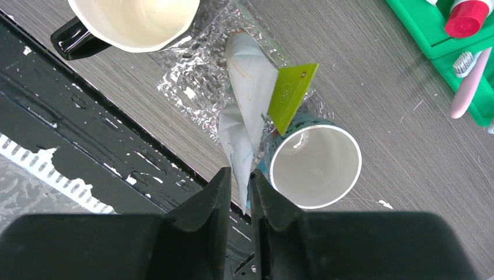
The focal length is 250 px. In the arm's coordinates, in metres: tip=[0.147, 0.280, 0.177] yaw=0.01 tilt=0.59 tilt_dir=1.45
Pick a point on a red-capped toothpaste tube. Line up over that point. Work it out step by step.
Red-capped toothpaste tube: at (462, 17)
Spot straight below the gripper: (229, 118)
Error right in the image: about 0.211 m
Error up in the image: about 0.103 m
Image right, in the arm's axes = (cos(yaw), sin(yaw)) = (cos(0.01), sin(0.01)) = (1.000, 0.010)
Image up, in the arm's axes = (-sin(yaw), cos(yaw)) = (-0.010, 1.000)
Move = error right * image right + error up * image up = 0.211 * (1.000, 0.010) + 0.103 * (-0.010, 1.000) = (0.210, 0.105) m
Goal = tip + move = (0.147, 0.280) + (0.210, 0.105) = (0.357, 0.385) m
Distance to move = sqrt(0.210^2 + 0.105^2) = 0.235 m
Lined up before moving (within 0.02 m)? 0.235 >= 0.02, so no
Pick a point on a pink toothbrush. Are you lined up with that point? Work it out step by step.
Pink toothbrush: at (465, 93)
Spot straight below the gripper: (229, 118)
Error right in the image: about 0.230 m
Error up in the image: about 0.036 m
Image right, in the arm's axes = (cos(yaw), sin(yaw)) = (cos(0.01), sin(0.01)) = (1.000, 0.010)
Image up, in the arm's axes = (-sin(yaw), cos(yaw)) = (-0.010, 1.000)
Move = error right * image right + error up * image up = 0.230 * (1.000, 0.010) + 0.036 * (-0.010, 1.000) = (0.230, 0.038) m
Goal = tip + move = (0.147, 0.280) + (0.230, 0.038) = (0.377, 0.318) m
Distance to move = sqrt(0.230^2 + 0.038^2) = 0.233 m
Lined up (within 0.02 m)? 0.233 >= 0.02, so no
